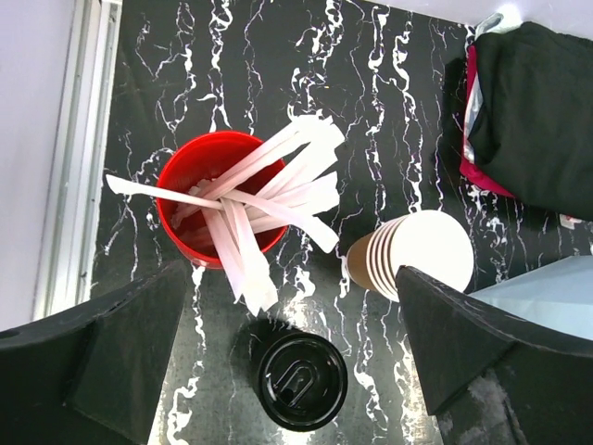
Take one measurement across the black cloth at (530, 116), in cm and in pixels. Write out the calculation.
Real span: about 27.1 cm
Endpoints: (530, 22), (530, 204)
Span in the image = 204 - 22 = 182 px
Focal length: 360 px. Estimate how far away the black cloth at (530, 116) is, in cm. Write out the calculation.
Depth = focal length * real span / span in the image = 360 * 27.1 / 182 = 53.6 cm
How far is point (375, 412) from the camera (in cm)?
44.3
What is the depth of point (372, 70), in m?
0.510
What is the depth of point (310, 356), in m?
0.362
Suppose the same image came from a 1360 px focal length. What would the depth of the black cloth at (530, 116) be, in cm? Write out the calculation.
Depth = focal length * real span / span in the image = 1360 * 27.1 / 182 = 202.5 cm
